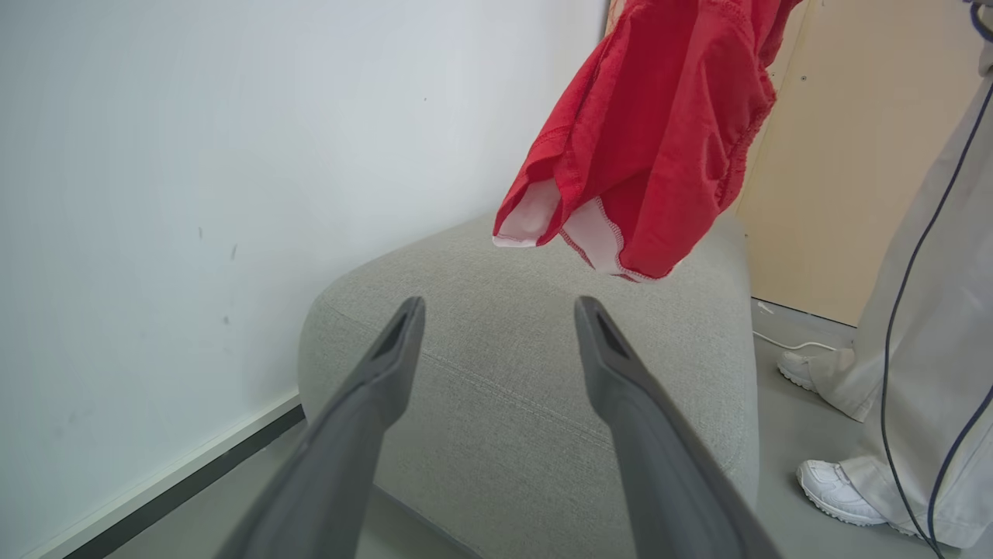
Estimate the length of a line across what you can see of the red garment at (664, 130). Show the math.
Real size ≈ 12.5 cm
Edge pixels: (571, 83), (743, 171)
Apparent size = √((743 - 571)² + (171 - 83)²) = 193 px
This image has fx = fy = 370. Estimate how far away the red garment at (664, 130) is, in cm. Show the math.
Distance from the camera = focal length · real size / apparent size = 370 · 12.5 / 193 = 24.0 cm
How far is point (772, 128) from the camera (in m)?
1.184
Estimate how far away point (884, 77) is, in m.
1.008
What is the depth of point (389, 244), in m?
0.748
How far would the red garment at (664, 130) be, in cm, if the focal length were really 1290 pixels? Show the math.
Distance from the camera = focal length · real size / apparent size = 1290 · 12.5 / 193 = 83.5 cm
